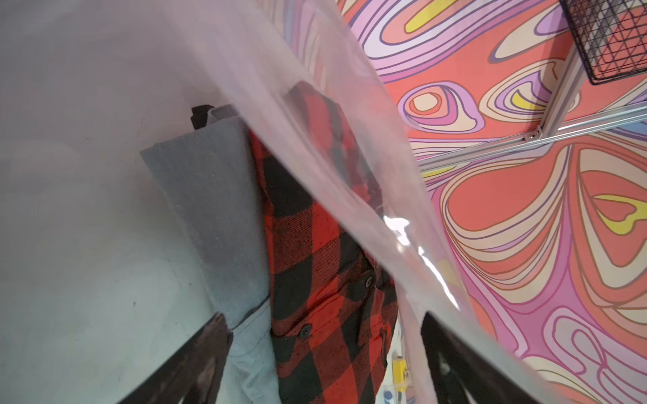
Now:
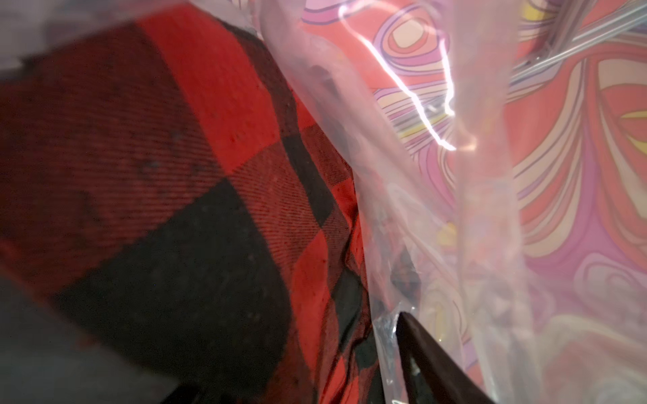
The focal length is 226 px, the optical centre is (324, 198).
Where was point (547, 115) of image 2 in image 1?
[536, 184]
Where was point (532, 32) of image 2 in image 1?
[526, 116]
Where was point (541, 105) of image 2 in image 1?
[531, 175]
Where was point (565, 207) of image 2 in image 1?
[543, 264]
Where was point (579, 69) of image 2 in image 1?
[565, 152]
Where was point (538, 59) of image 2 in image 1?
[531, 137]
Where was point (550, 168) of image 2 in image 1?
[534, 228]
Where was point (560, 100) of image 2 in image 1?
[547, 174]
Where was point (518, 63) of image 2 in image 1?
[514, 138]
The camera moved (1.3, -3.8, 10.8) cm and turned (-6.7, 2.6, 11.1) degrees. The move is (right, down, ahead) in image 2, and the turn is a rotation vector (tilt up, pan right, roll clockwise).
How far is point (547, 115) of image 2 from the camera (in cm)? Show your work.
Match in image 1: (536, 184)
Lens distortion: small
Without the rotation = (536, 184) rotated by (6.7, -2.6, -11.1) degrees = (513, 119)
Parallax in x = 513 − 547 = -34 px
Pixels from centre = 513 − 324 = 189 px
Depth = (focal length × move right − pixels from centre × move ahead) ÷ parallax = (226 × 1.3 − 189 × 10.8) ÷ (-34) = (293.8 − 2041.2) ÷ (-34) = -1747.4 ÷ (-34) = 51.4 cm
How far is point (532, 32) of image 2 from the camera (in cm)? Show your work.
Match in image 1: (526, 116)
Lens distortion: small, but non-square pixels can throw off triangulation
Depth by eye ≈ 47.1 cm
